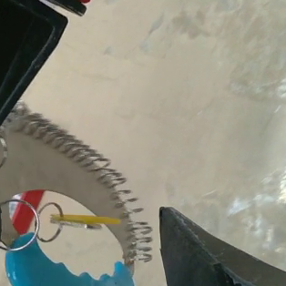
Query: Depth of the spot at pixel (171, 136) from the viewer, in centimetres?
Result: 52.2
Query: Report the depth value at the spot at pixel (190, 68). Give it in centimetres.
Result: 53.9
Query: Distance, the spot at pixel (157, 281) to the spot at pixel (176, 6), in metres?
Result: 0.418
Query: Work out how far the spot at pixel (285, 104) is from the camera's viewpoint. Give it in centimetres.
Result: 46.3
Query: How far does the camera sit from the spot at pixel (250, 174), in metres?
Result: 0.457
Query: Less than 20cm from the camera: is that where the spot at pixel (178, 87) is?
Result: no
